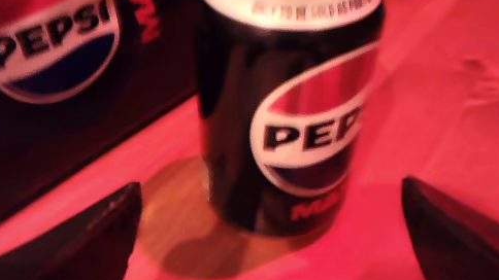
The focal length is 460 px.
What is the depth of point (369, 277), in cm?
18.5
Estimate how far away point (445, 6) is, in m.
0.376
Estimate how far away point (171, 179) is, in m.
0.223
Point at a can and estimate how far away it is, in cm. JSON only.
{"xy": [294, 11], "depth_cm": 13.2}
